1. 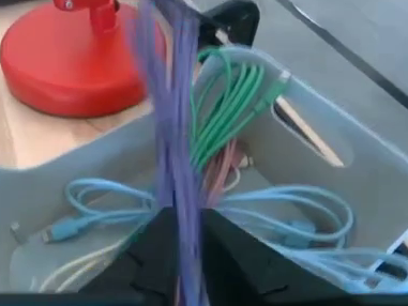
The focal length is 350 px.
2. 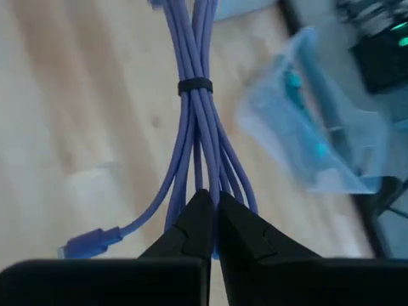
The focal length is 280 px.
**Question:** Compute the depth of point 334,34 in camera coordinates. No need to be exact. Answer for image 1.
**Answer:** It's 2.2 m away.

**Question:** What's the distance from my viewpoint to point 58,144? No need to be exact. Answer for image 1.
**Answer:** Roughly 0.3 m.

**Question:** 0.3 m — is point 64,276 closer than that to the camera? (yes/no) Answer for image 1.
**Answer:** yes

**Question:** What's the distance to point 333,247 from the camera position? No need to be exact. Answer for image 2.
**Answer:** Somewhere near 0.4 m.

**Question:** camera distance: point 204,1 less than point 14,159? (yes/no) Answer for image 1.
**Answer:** no

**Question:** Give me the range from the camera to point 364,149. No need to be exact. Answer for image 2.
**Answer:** 0.4 m.

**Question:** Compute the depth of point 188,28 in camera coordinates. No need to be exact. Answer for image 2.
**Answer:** I'd estimate 0.1 m.

